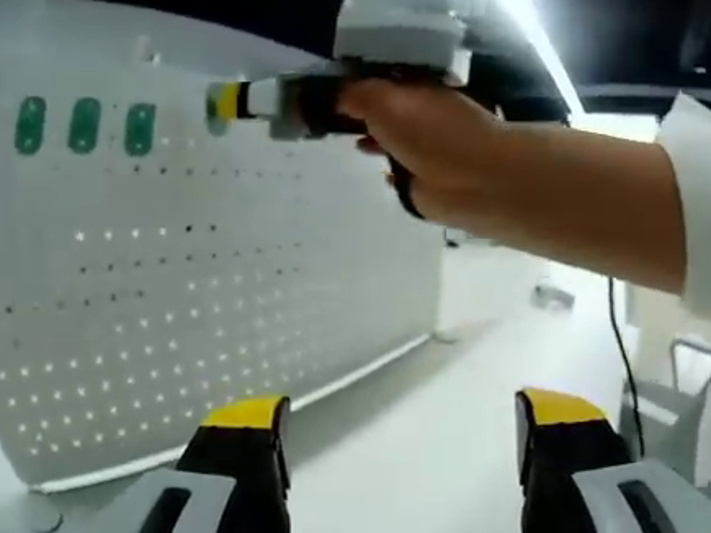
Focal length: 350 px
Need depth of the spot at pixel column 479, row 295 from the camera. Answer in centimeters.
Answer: 93.3 cm
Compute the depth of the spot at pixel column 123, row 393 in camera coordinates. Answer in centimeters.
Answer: 25.1 cm
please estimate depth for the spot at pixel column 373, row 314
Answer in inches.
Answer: 20.1 in
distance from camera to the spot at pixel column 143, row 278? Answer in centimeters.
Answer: 26.1 cm
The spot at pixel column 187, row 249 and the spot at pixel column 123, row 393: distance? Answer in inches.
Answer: 5.9 in
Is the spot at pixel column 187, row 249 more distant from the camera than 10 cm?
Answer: Yes
